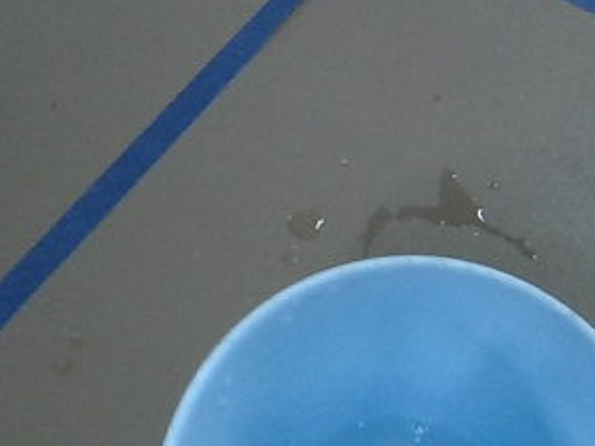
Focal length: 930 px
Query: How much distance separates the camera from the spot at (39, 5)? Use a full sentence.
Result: Looking through the camera, the spot at (39, 5) is about 0.288 m away.
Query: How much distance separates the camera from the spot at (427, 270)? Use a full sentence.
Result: Looking through the camera, the spot at (427, 270) is about 0.154 m away.
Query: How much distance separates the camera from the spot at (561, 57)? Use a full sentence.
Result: Looking through the camera, the spot at (561, 57) is about 0.269 m away.
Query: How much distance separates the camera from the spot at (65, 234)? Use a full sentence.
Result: Looking through the camera, the spot at (65, 234) is about 0.252 m away.
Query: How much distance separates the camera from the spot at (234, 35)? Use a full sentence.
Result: Looking through the camera, the spot at (234, 35) is about 0.279 m away.
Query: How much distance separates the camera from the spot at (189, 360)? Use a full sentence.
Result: Looking through the camera, the spot at (189, 360) is about 0.235 m away.
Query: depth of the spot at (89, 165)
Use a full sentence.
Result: The camera depth at the spot at (89, 165) is 0.261 m.
